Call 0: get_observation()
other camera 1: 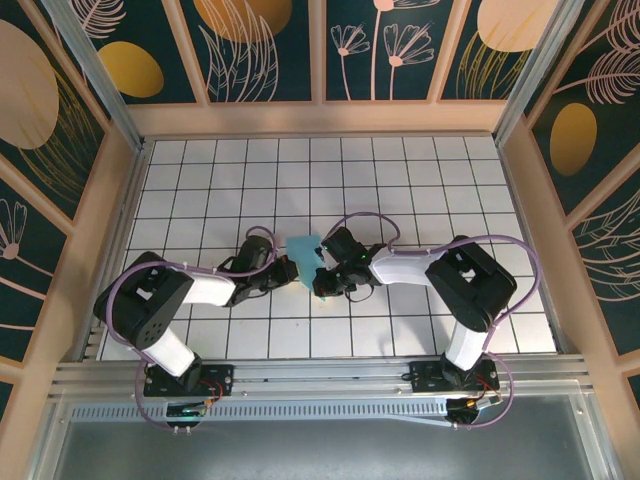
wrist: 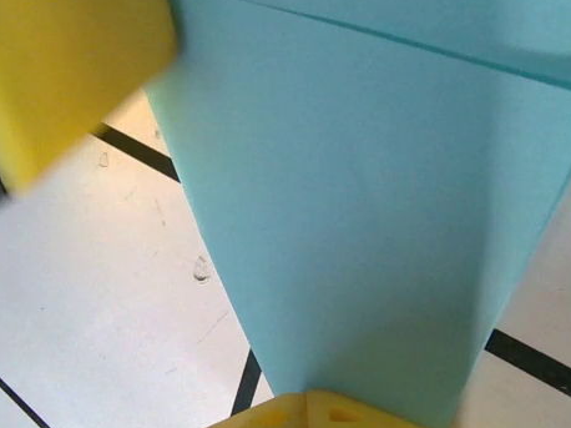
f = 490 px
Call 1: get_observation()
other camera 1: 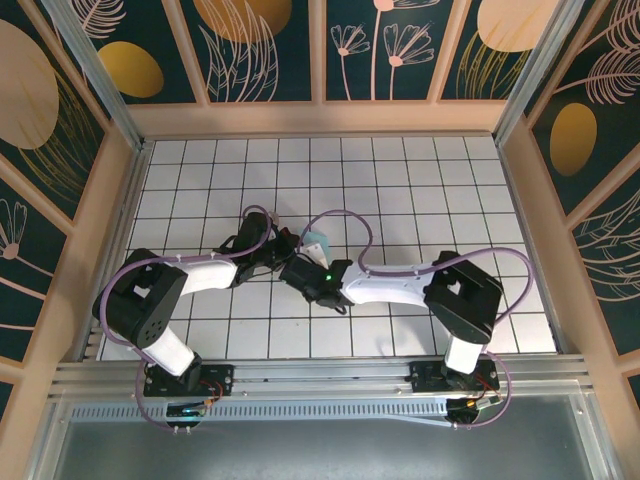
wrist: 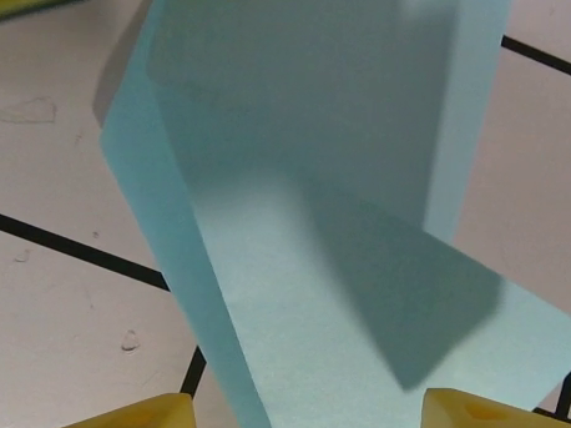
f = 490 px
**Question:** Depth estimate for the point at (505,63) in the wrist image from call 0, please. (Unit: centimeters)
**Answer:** About 6.3 cm.

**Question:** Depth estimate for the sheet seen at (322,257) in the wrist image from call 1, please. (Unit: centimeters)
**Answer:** About 13.2 cm.

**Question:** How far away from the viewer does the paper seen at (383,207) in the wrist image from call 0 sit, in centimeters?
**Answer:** About 7.5 cm.

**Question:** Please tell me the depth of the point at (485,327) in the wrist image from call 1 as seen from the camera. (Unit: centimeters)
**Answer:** About 13.4 cm.

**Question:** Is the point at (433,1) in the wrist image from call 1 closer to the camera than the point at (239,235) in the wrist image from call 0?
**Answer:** Nope.

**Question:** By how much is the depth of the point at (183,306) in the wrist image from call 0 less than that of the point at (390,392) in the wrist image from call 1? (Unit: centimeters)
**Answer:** 2.2 cm.

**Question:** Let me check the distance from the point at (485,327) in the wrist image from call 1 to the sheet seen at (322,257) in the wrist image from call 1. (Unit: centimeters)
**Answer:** About 5.0 cm.

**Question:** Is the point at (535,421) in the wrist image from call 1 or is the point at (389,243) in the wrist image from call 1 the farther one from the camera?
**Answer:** The point at (389,243) in the wrist image from call 1.

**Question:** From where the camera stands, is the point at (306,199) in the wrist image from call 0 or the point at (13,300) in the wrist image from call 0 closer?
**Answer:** The point at (306,199) in the wrist image from call 0.

